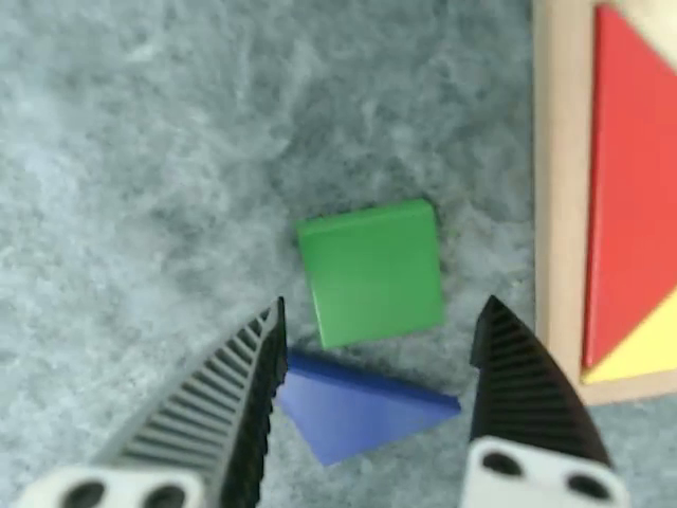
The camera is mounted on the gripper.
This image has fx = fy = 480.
Is the green square down or up from the dark blue triangle as it appears in the image? up
Is the green square more than 3 inches in width? Write 1 for yes and 0 for no. 0
